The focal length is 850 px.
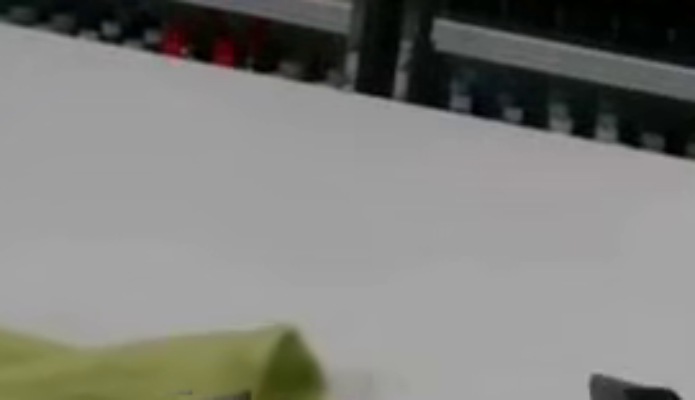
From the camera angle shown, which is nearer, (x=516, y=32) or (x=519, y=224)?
(x=519, y=224)

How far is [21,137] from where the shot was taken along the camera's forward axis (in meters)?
0.511

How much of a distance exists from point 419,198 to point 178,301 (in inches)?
6.75

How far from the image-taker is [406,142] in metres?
0.572

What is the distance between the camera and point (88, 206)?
0.451 metres

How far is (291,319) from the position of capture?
38.8cm

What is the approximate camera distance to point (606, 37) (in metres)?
1.075

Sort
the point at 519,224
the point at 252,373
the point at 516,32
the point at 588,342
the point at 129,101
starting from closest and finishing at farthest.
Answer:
the point at 252,373 → the point at 588,342 → the point at 519,224 → the point at 129,101 → the point at 516,32

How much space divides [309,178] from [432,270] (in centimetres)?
11.0

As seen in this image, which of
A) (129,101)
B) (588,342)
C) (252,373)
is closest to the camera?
(252,373)

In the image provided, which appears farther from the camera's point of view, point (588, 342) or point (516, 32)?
point (516, 32)

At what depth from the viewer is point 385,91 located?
3.451ft

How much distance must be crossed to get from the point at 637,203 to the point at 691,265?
0.226ft

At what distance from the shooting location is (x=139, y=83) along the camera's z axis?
0.602 m

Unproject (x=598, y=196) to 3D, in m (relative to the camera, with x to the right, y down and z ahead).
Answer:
(0.163, -0.002, 0.538)

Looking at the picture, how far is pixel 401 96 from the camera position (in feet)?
3.460

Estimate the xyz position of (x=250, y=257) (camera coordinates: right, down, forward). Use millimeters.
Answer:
(-47, 29, 427)

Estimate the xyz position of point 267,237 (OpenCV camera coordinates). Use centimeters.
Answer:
(-4.0, 2.0, 44.7)

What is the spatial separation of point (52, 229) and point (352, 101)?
0.259 metres

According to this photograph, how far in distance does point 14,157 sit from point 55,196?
5.0cm

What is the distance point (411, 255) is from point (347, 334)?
81 mm

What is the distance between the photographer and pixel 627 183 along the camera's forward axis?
1.832 feet
